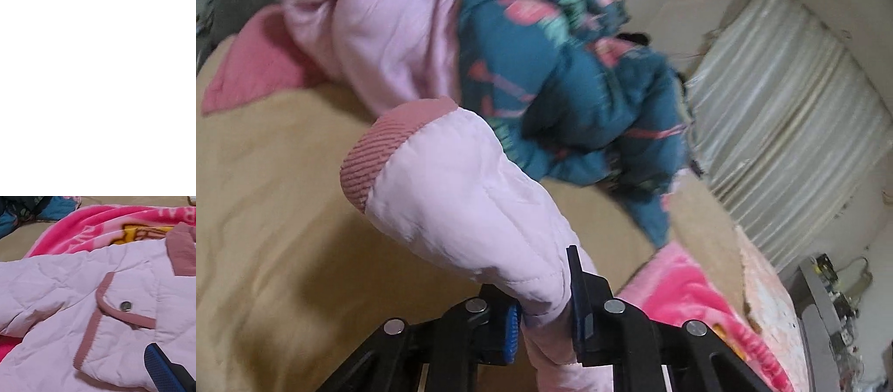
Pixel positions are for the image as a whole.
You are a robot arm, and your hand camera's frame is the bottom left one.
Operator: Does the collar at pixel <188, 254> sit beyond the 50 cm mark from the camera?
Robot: no
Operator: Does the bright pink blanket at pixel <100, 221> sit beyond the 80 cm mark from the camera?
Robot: no
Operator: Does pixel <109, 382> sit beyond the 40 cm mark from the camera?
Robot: no
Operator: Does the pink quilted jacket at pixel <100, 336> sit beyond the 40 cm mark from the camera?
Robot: no
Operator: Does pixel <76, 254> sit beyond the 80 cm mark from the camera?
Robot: no
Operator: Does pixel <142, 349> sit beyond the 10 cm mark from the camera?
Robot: yes
